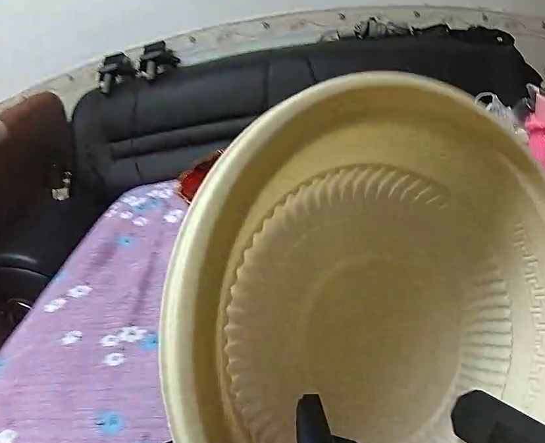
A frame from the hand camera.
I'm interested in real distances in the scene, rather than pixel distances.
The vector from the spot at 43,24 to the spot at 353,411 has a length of 200 cm.
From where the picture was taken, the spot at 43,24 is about 149 cm away.
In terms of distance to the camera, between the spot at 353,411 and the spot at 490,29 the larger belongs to the spot at 490,29.
